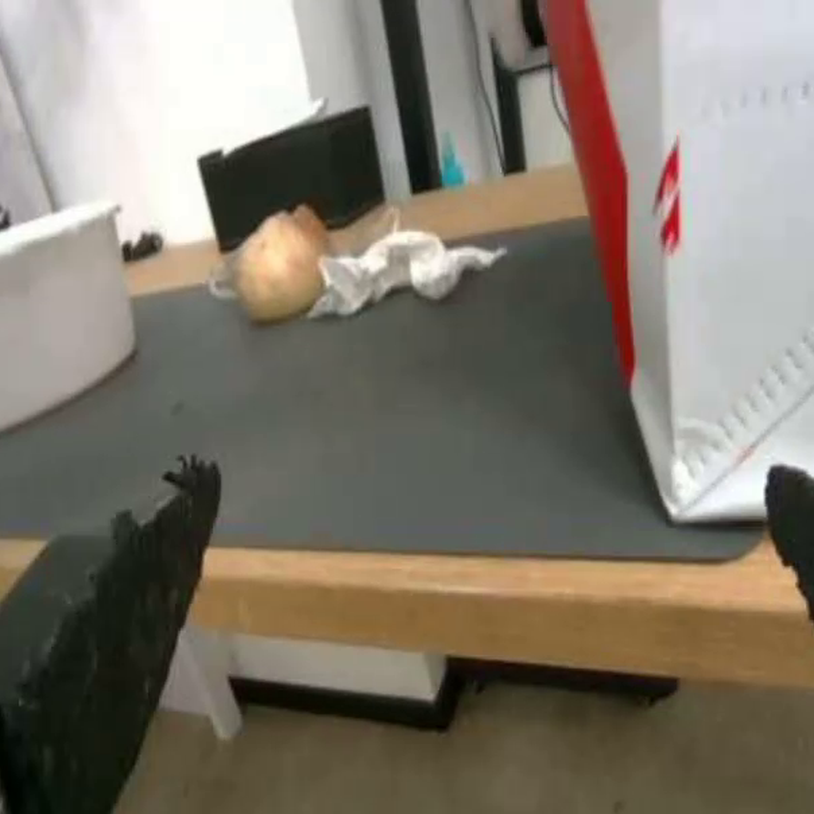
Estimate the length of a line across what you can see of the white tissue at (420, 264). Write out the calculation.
Actual size ≈ 14.7 cm
Endpoints: (324, 281), (504, 250)
Apparent size = √((504 - 324)² + (281 - 250)²) = 183 px
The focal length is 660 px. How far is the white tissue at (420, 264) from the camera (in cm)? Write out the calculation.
Depth = focal length · actual size / apparent size = 660 · 14.7 / 183 = 53.0 cm
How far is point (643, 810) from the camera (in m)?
1.023
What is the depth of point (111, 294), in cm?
53.6
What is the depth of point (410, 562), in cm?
24.3
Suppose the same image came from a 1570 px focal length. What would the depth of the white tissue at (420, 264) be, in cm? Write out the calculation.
Depth = focal length · actual size / apparent size = 1570 · 14.7 / 183 = 126.1 cm
